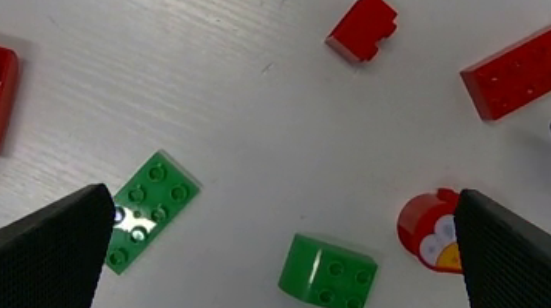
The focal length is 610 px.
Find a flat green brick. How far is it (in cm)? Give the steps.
Location: (150, 208)
Endpoints: (119, 191), (162, 232)
Size in pixels = sqrt((162 - 119)^2 + (232 - 191)^2) = 59 px
Physical size: about 3.2 cm
Depth = focal length * physical size / size in pixels = 610 * 3.2 / 59 = 33.1 cm
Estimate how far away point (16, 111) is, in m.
0.324
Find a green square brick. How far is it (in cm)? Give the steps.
Location: (331, 274)
Endpoints: (286, 261), (371, 290)
Size in pixels = sqrt((371 - 286)^2 + (290 - 261)^2) = 90 px
Physical size: about 5.0 cm
Depth = focal length * physical size / size in pixels = 610 * 5.0 / 90 = 33.9 cm
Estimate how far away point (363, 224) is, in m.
0.351
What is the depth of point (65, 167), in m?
0.329
